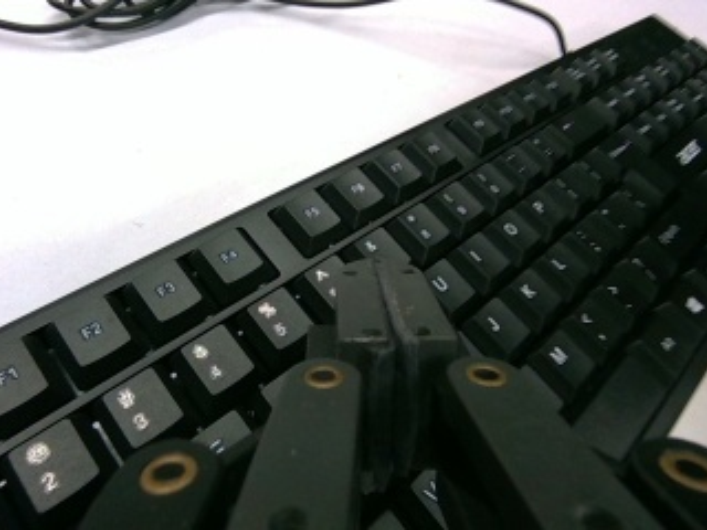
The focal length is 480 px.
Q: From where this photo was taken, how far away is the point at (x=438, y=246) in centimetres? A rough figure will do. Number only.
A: 15
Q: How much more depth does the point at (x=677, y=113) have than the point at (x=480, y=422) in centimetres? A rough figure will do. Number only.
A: 18
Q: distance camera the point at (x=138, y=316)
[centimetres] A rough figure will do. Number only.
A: 12
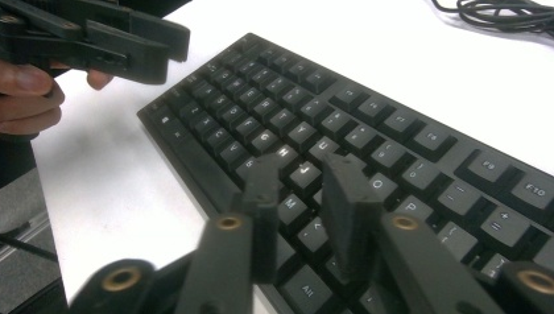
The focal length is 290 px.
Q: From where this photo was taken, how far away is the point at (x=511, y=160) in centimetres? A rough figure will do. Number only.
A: 13
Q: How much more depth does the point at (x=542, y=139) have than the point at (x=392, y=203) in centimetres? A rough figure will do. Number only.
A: 2
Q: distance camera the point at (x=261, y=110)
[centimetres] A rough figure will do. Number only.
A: 20
